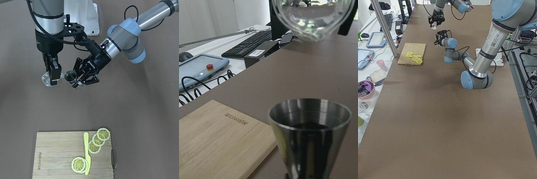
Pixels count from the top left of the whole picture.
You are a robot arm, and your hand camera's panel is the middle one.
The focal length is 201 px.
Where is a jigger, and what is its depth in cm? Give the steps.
Position in the image: (309, 138)
Edge pixels: (275, 138), (343, 138)
Apparent size = 343 - 275 = 68 px
Actual size ~ 3.8 cm
Depth = focal length * actual size / apparent size = 201 * 3.8 / 68 = 11.2 cm
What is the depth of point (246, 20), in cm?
236.9
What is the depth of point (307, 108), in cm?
14.0
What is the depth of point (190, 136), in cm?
42.4
